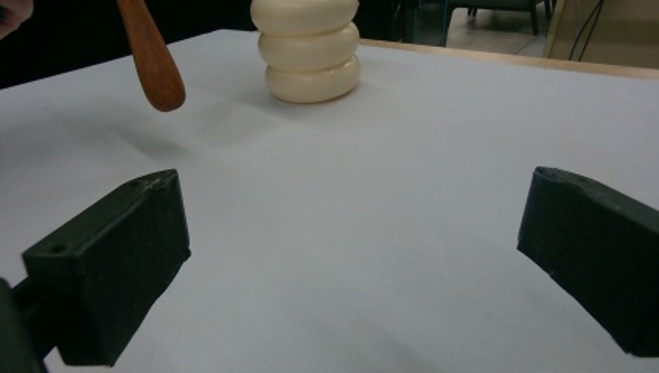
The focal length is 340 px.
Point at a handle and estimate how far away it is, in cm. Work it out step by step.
Pixel: (160, 81)
Edge pixels: (134, 58), (165, 48)
Size in the image = √((165 - 134)² + (58 - 48)²) = 33 px
True size ≈ 2.3 cm
Depth = focal length × true size / size in the image = 340 × 2.3 / 33 = 23.7 cm
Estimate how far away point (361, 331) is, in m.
0.14
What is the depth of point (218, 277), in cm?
17.6
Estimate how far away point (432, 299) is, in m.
0.15
